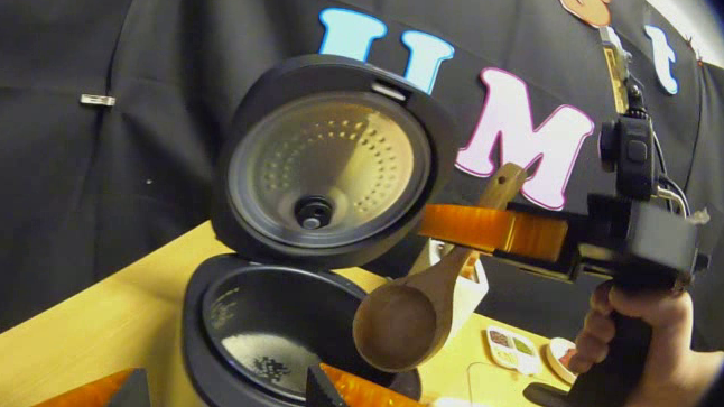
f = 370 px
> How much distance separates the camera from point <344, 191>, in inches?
About 15.2 inches.
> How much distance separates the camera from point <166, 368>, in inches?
About 13.4 inches.
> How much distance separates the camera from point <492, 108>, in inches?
About 33.1 inches.
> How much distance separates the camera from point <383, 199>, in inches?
About 15.8 inches.
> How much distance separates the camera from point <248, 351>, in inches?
About 14.6 inches.
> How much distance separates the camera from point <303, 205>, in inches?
About 14.9 inches.
